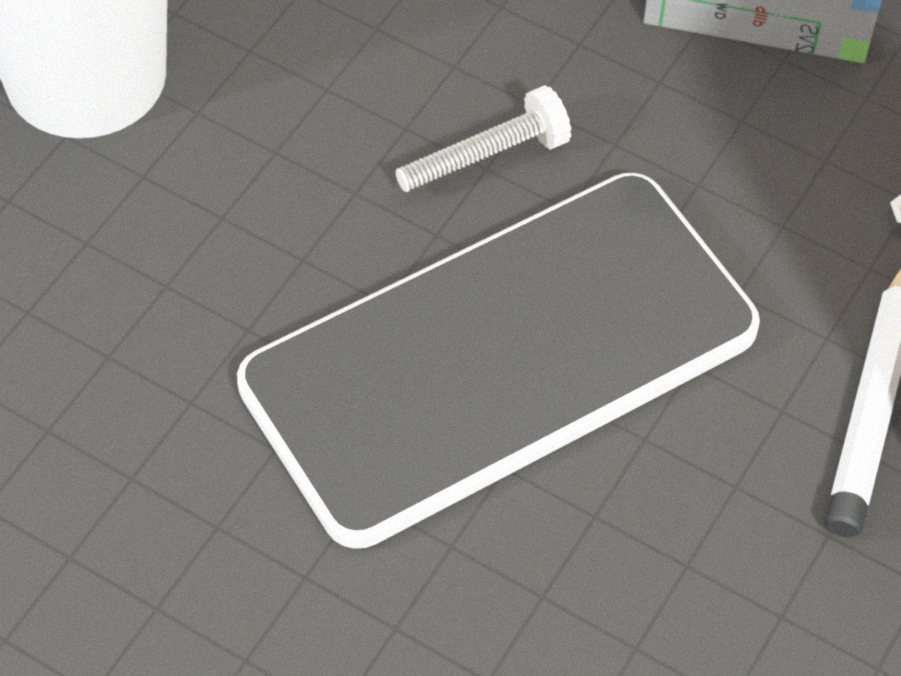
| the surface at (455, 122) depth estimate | 0.721 meters |
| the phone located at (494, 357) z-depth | 0.664 meters |
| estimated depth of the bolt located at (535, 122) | 0.705 meters |
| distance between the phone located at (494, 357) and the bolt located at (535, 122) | 0.085 meters |
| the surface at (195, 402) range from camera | 0.664 meters |
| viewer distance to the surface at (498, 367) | 0.662 meters |
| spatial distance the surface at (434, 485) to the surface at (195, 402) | 0.078 meters |
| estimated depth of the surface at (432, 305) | 0.673 meters |
